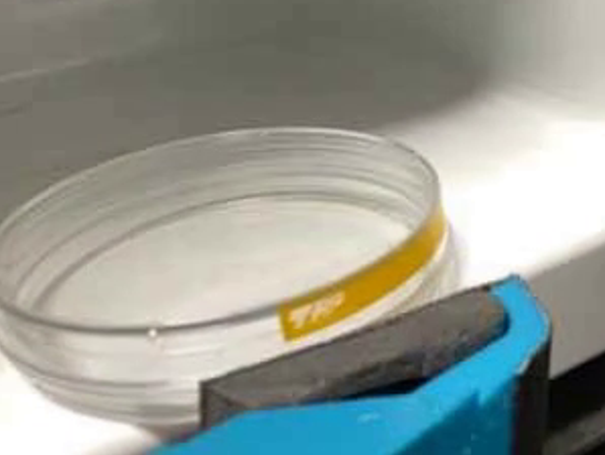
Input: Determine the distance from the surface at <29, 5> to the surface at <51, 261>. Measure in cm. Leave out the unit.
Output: 24.0
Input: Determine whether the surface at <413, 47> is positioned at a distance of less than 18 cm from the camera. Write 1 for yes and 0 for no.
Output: 0
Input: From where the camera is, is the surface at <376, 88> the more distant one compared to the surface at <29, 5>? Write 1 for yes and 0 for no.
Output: 0
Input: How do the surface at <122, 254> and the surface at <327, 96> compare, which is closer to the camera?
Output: surface at <122, 254>
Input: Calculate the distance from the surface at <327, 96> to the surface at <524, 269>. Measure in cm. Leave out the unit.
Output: 15.0
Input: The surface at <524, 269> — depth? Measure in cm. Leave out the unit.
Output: 19.6
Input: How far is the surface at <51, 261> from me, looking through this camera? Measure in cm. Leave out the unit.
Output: 20.5
